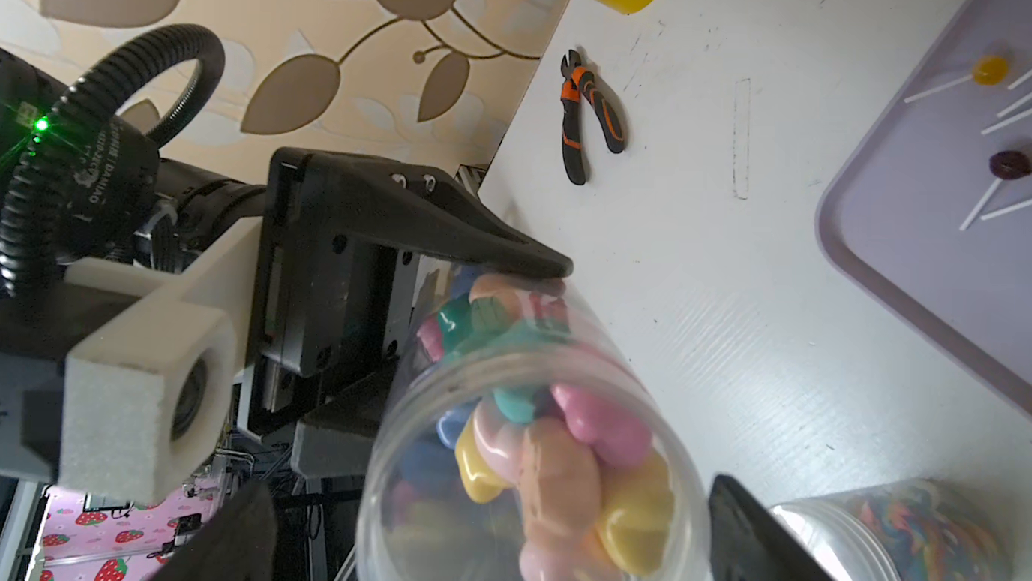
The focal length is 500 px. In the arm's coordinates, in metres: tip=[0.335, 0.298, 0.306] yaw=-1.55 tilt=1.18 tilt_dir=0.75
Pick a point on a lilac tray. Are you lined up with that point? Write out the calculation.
Lilac tray: at (889, 266)
Where the gripper would land, going straight down: (1000, 440)
Gap right in the image ≈ -0.027 m
Gap up in the image ≈ 0.085 m
Image right, in the arm's axes = (cos(yaw), sin(yaw)) = (cos(-1.55), sin(-1.55)) = (0.021, -1.000)
Image up, in the arm's axes = (-sin(yaw), cos(yaw)) = (1.000, 0.021)
Move = gap right * image right + gap up * image up = -0.027 * (0.021, -1.000) + 0.085 * (1.000, 0.021) = (0.084, 0.029) m
Goal = tip + move = (0.335, 0.298) + (0.084, 0.029) = (0.419, 0.327) m
Distance to move = sqrt(0.084^2 + 0.029^2) = 0.089 m
Lined up (within 0.02 m)? 0.089 >= 0.02, so no
